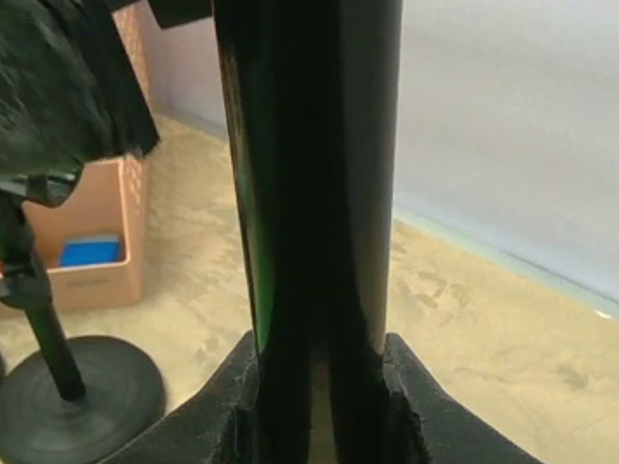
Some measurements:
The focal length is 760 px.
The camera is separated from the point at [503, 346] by 0.53 m.
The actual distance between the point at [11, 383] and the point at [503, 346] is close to 0.34 m.
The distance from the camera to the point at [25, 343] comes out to 0.55 m.
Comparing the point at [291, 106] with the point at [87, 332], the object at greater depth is the point at [87, 332].
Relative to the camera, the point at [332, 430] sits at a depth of 0.11 m.
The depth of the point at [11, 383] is 0.50 m.
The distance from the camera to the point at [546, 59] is 0.52 m.
